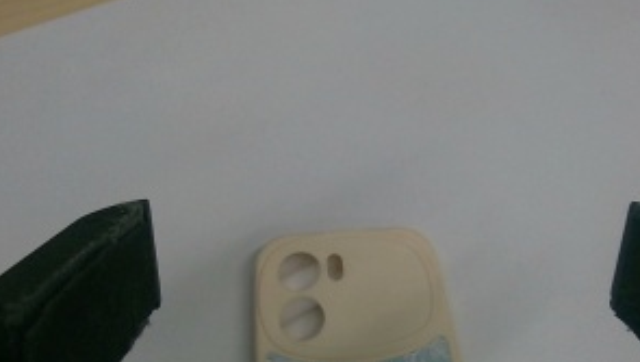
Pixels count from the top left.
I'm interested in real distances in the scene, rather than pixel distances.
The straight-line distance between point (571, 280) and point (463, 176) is 7.5 centimetres.
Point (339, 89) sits 29.2 centimetres from the camera.
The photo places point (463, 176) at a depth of 25.6 centimetres.
